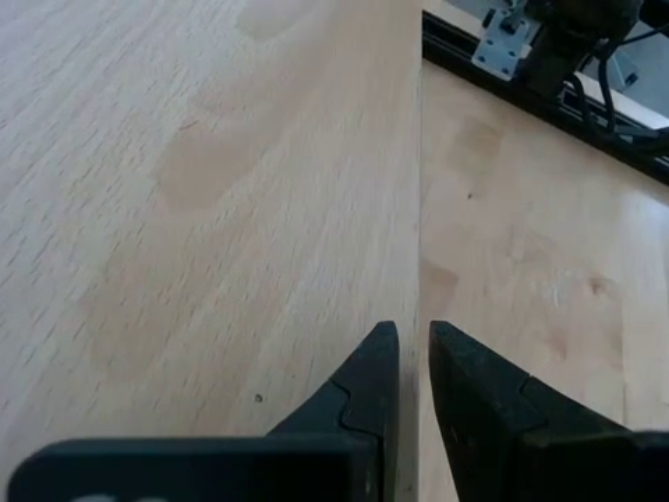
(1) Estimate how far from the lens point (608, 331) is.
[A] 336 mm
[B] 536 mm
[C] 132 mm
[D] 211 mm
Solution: A
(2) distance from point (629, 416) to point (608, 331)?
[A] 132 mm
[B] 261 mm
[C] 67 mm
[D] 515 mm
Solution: C
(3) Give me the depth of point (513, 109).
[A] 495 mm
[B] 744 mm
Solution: A
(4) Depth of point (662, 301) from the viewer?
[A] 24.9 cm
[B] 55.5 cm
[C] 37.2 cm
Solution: C
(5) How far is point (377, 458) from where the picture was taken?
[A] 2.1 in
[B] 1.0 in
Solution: A
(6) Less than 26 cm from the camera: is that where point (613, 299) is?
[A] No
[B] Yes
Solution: A
